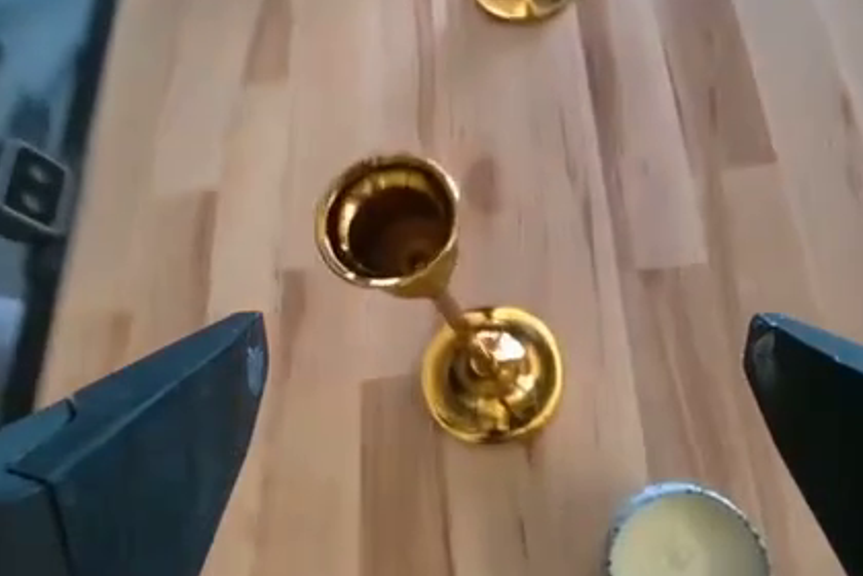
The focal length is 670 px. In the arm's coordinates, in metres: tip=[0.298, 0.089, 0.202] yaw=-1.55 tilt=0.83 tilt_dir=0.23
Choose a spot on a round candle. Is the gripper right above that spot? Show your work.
Round candle: pixel (683, 542)
Where the gripper would land: (584, 469)
Offset right in the image ≈ 0.036 m
Offset up in the image ≈ -0.030 m
Image right, in the arm's axes = (cos(yaw), sin(yaw)) = (cos(-1.55), sin(-1.55)) = (0.021, -1.000)
Image up, in the arm's axes = (-sin(yaw), cos(yaw)) = (1.000, 0.021)
Move = offset right * image right + offset up * image up = 0.036 * (0.021, -1.000) + (-0.030) * (1.000, 0.021) = (-0.029, -0.037) m
Target = tip + move = (0.298, 0.089) + (-0.029, -0.037) = (0.269, 0.052) m
Distance to move = sqrt((-0.029)^2 + (-0.037)^2) = 0.047 m
Lined up (within 0.02 m)? 0.047 >= 0.02, so no
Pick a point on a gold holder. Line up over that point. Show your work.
Gold holder: pixel (387, 214)
Where the gripper would land: (584, 469)
Offset right in the image ≈ -0.035 m
Offset up in the image ≈ 0.041 m
Image right, in the arm's axes = (cos(yaw), sin(yaw)) = (cos(-1.55), sin(-1.55)) = (0.021, -1.000)
Image up, in the arm's axes = (-sin(yaw), cos(yaw)) = (1.000, 0.021)
Move = offset right * image right + offset up * image up = -0.035 * (0.021, -1.000) + 0.041 * (1.000, 0.021) = (0.040, 0.036) m
Target = tip + move = (0.298, 0.089) + (0.040, 0.036) = (0.338, 0.125) m
Distance to move = sqrt(0.040^2 + 0.036^2) = 0.054 m
Lined up already (within 0.02 m)? 0.054 >= 0.02, so no
